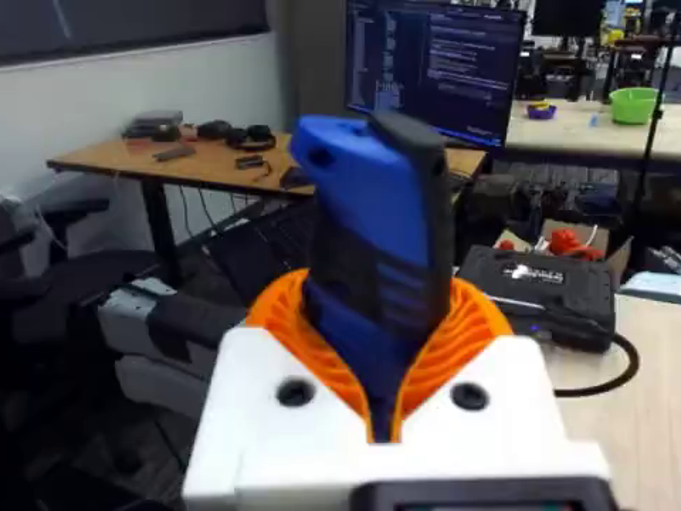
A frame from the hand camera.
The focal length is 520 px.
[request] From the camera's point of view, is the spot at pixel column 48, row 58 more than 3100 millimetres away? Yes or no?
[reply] No.
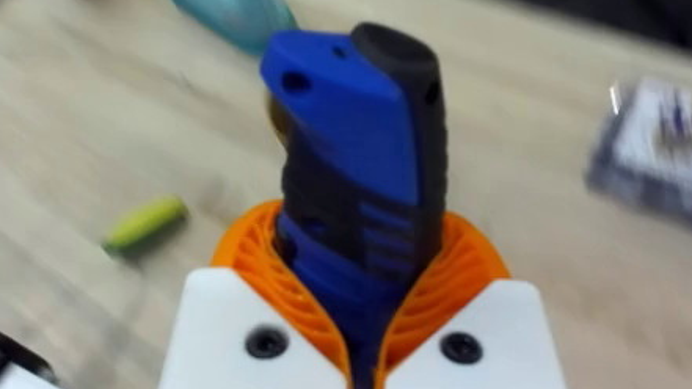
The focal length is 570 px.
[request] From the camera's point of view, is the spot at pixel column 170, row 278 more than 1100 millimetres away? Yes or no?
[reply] No.
